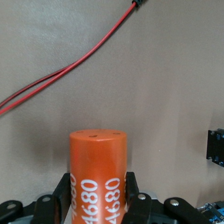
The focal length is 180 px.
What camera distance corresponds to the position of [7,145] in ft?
0.493

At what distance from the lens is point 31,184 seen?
0.513ft

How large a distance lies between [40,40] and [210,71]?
170mm

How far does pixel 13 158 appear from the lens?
5.98 inches

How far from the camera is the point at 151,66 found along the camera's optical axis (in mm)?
175

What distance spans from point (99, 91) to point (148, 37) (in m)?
0.070

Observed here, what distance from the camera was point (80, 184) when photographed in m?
0.127

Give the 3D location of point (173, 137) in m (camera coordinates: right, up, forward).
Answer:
(0.063, -0.026, 0.185)

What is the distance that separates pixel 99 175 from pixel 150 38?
132mm

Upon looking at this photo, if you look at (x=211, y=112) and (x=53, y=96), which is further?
(x=211, y=112)

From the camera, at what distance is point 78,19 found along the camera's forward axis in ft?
0.515

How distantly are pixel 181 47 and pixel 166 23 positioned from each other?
0.028 m

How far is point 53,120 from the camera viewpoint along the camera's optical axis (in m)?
0.157

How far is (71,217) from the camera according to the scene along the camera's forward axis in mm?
135

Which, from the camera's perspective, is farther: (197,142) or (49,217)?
(197,142)

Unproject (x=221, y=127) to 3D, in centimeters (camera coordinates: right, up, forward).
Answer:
(12.1, -1.7, 19.8)

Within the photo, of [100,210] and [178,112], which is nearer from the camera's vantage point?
[100,210]

